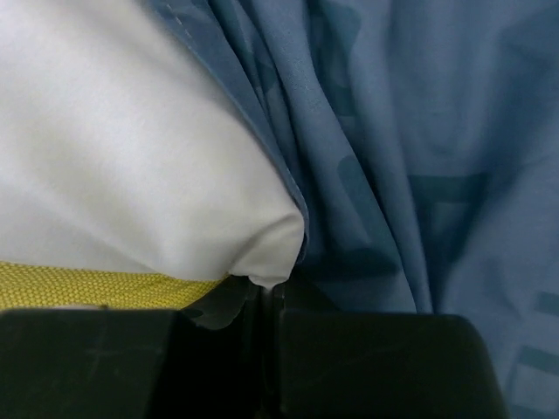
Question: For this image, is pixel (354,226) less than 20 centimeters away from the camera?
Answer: Yes.

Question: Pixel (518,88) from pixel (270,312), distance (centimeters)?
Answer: I'd say 11 centimeters.

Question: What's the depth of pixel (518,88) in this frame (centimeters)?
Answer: Close to 11 centimeters.

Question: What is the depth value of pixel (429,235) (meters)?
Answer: 0.12 meters from the camera.

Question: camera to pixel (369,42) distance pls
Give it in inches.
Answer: 4 inches.

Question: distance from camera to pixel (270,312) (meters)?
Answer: It's roughly 0.08 meters from the lens.

